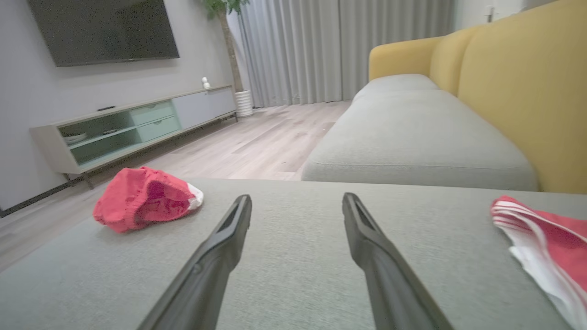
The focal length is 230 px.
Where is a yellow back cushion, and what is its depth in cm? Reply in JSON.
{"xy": [523, 86], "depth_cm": 59.3}
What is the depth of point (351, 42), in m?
3.182
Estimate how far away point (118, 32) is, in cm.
192.5
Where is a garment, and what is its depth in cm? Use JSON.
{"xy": [147, 196], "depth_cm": 36.6}
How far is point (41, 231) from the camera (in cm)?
119.6
